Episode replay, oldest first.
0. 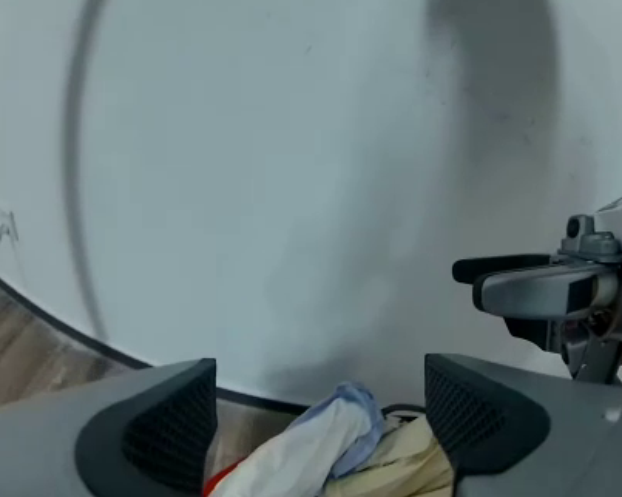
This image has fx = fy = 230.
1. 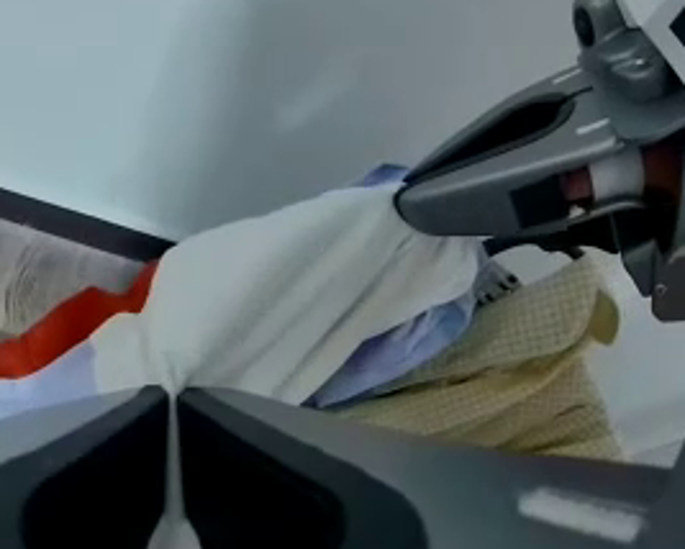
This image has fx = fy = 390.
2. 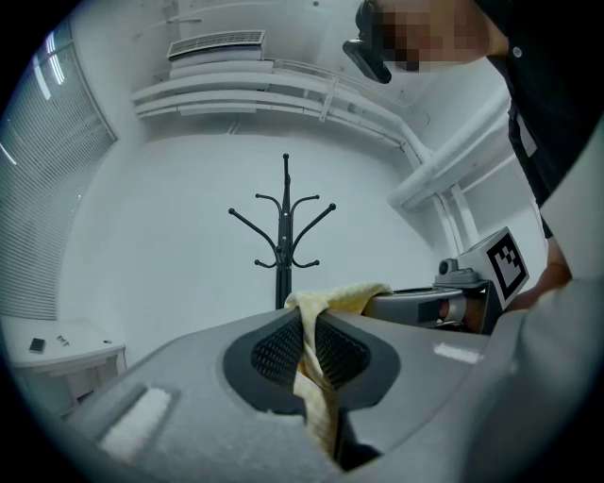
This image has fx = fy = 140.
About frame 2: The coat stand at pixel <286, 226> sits 50.6 cm from the camera.
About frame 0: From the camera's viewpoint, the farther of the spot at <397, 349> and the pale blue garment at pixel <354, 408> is the spot at <397, 349>.
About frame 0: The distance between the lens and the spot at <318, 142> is 30.9 cm.
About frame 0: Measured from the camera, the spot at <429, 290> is 42.4 cm away.
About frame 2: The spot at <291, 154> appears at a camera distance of 121.0 cm.
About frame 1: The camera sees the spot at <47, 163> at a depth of 34.6 cm.
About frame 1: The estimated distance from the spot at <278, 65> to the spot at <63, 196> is 32.4 cm.
